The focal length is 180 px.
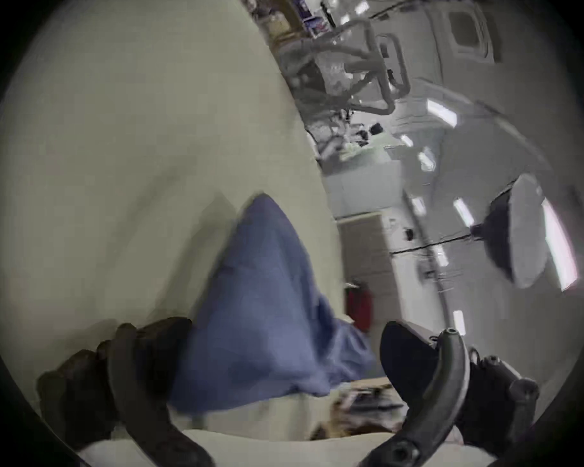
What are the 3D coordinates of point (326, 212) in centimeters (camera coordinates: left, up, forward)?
(-16.4, 10.3, 86.3)

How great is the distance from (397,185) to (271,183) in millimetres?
3614

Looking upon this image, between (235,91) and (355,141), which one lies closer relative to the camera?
(235,91)

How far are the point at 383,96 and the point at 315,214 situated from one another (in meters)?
0.689

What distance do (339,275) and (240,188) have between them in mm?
972

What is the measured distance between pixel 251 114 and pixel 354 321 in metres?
0.954

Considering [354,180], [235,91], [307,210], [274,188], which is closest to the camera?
[235,91]

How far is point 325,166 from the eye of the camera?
3.426 meters

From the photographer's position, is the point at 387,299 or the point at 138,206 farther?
the point at 387,299

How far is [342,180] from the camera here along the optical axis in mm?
3214

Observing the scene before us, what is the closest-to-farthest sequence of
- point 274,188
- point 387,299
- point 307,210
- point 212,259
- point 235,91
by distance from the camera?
point 212,259, point 235,91, point 274,188, point 307,210, point 387,299

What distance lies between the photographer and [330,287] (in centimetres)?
64.4

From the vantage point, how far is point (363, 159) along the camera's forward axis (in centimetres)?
317.0

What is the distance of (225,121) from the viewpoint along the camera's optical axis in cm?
14.3

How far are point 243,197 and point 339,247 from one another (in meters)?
1.153

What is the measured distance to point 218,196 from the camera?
12.5 centimetres

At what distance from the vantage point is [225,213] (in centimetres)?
12.9

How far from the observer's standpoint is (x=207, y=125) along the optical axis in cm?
11.6

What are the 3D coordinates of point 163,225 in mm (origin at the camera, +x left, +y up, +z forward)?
(63, 4, 75)

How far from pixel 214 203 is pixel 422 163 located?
842.4 cm

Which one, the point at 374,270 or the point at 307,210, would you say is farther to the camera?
the point at 374,270

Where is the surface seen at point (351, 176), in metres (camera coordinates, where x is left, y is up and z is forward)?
(-1.082, 1.041, 3.134)

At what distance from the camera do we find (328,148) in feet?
9.338
